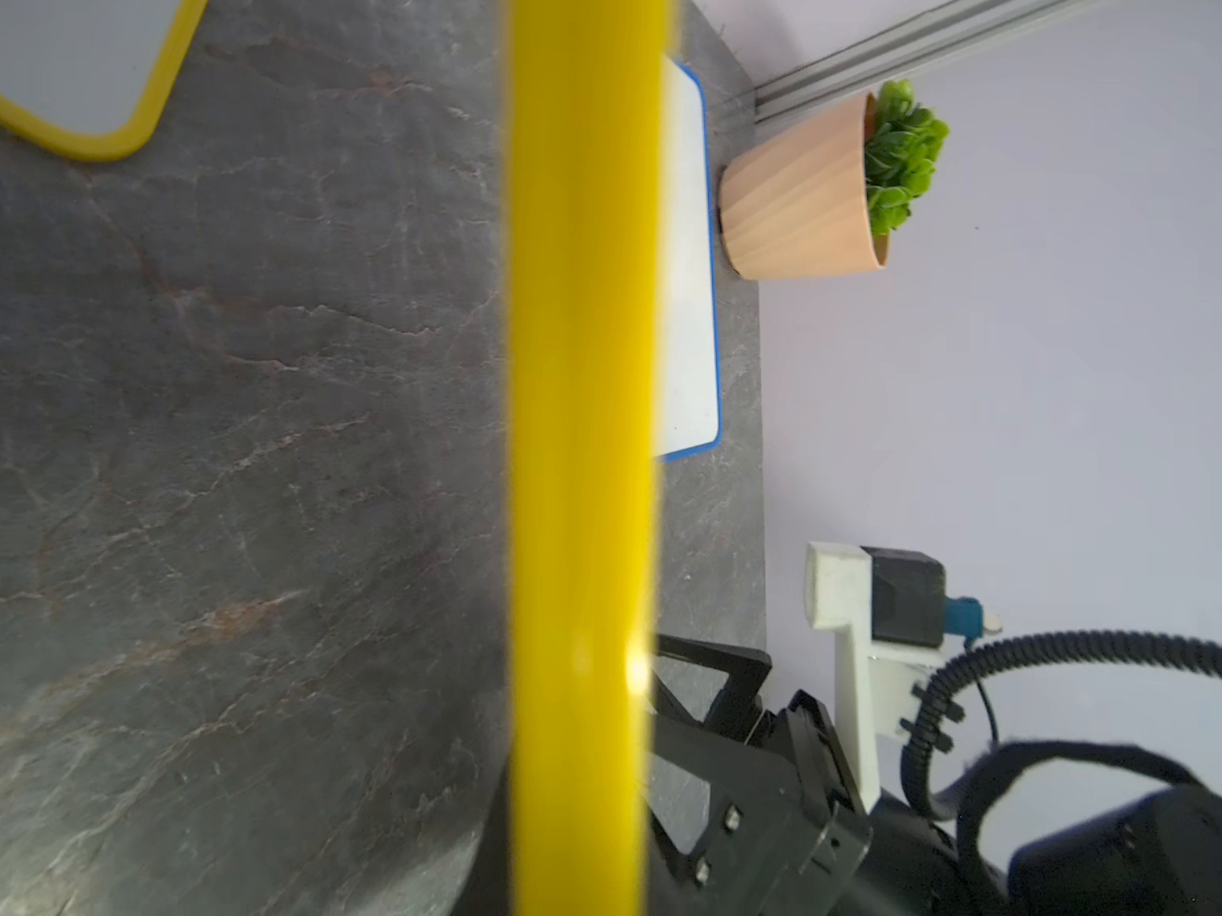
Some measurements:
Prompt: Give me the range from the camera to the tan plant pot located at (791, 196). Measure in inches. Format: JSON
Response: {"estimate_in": 17.3}

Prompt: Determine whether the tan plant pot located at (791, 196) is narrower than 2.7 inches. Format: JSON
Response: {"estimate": false}

